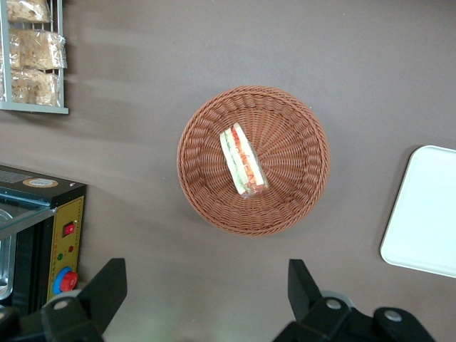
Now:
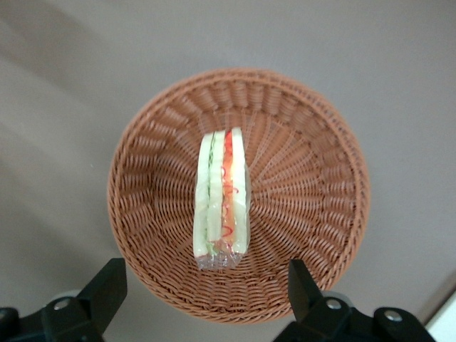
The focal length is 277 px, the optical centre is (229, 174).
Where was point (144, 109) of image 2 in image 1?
[184, 133]
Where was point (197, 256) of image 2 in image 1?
[240, 193]
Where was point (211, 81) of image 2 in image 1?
[212, 104]
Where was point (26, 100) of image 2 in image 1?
[114, 157]
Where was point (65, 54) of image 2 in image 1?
[125, 122]
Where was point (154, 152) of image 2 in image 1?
[196, 155]
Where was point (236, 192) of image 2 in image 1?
[248, 156]
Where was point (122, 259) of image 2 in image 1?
on the gripper
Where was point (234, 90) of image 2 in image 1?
[226, 103]
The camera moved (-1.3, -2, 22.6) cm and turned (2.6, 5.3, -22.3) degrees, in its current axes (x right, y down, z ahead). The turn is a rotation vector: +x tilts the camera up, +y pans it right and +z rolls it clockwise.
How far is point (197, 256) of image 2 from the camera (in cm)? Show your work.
Same point in image 1: (240, 193)
Lens distortion: small
Corrected for the turn = (240, 193) rotated by (-2.6, -5.3, 22.3) degrees = (204, 203)
Disparity in y = 203 − 256 = -53 px
Pixels from centre = 203 − 174 = 29 px
Depth = (focal length × move down − pixels from centre × move ahead) / disparity = (277 × (-2) − 29 × 22.6) / (-53) = (-554 − 655.4) / (-53) = -1209.4 / (-53) = 22.8 cm
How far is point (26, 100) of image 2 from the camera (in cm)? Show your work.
Same point in image 1: (114, 157)
Lens distortion: small
Corrected for the turn = (114, 157) rotated by (-2.6, -5.3, 22.3) degrees = (98, 120)
Disparity in x = 98 − 26 = 72 px
Pixels from centre = 98 − 229 = -131 px
Depth = (focal length × move right − pixels from centre × move ahead) / disparity = (277 × (-1.3) − (-131) × 22.6) / 72 = (-360.1 − (-2960.6)) / 72 = 2600.5 / 72 = 36.1 cm
